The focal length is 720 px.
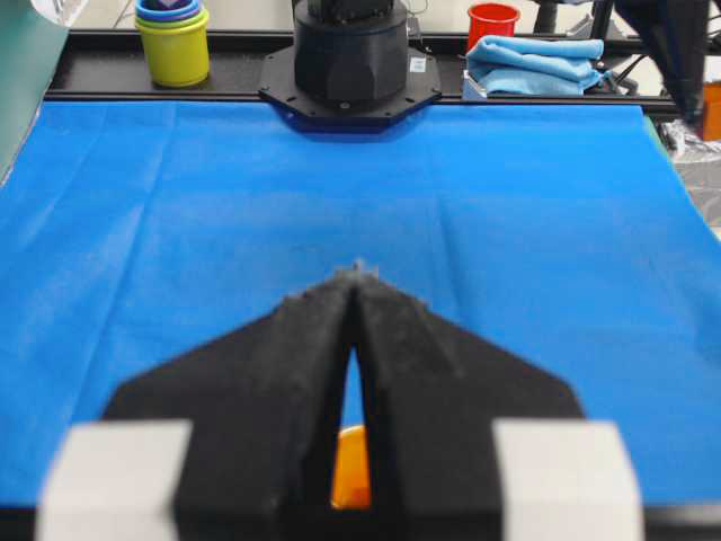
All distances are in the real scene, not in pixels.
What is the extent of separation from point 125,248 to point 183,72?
13.81 inches

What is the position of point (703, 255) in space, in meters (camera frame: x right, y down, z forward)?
(0.316, -0.010, 0.634)

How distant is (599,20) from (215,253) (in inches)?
25.51

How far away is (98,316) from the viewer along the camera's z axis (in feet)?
1.84

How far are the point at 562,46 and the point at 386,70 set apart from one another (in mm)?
243

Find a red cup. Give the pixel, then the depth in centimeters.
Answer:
(492, 21), 93.9 centimeters

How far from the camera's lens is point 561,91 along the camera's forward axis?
885 mm

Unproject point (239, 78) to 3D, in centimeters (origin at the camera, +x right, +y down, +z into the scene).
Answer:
(-13.9, -24.1, 91.9)

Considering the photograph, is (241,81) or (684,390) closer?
(684,390)

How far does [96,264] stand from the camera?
611 mm

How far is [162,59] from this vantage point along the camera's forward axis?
2.896ft

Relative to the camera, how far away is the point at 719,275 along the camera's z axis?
0.61 m

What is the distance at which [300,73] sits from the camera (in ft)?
2.76

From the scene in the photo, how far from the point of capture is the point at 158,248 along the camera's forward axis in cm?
62.9

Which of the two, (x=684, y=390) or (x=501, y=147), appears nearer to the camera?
(x=684, y=390)

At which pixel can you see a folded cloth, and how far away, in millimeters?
(536, 62), 882 millimeters

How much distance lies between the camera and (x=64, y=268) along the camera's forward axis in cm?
60.5

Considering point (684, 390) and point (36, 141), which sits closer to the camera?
point (684, 390)

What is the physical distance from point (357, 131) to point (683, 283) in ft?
1.23
